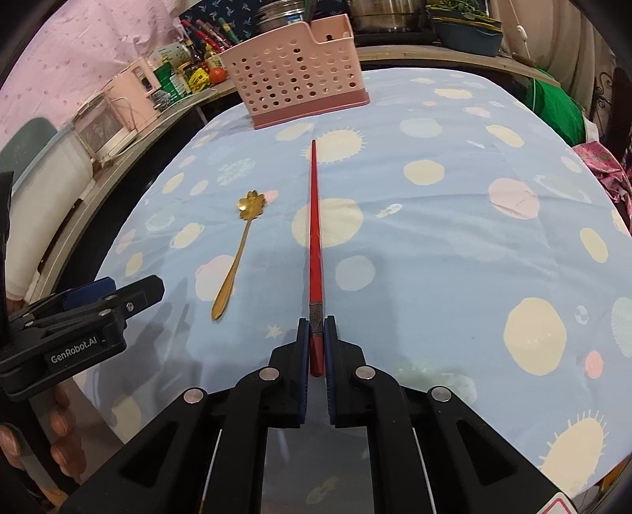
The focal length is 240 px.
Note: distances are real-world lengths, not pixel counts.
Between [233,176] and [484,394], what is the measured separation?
0.302 meters

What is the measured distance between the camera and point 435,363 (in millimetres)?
105

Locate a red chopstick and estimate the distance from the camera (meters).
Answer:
[315,233], 0.163 meters

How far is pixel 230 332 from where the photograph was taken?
0.148m

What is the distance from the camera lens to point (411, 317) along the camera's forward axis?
0.400 feet

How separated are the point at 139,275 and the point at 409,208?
0.271 metres

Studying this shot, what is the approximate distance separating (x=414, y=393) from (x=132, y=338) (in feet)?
0.747

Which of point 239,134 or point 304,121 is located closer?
point 304,121

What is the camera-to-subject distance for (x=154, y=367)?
0.148 meters

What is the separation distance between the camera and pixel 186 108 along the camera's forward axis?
439mm

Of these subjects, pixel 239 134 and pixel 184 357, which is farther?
pixel 239 134

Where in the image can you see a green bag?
(553,107)

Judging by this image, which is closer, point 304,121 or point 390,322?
point 390,322

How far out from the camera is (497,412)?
0.259 ft

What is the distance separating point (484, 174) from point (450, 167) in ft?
0.100

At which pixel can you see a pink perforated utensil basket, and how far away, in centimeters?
(296,75), 25.6 centimeters

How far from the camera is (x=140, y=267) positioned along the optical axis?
224 millimetres

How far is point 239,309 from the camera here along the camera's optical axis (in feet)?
0.512

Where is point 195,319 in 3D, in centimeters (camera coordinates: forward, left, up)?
(16.2, 9.0, -4.0)

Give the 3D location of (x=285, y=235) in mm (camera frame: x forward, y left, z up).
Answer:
(181, 24, 23)
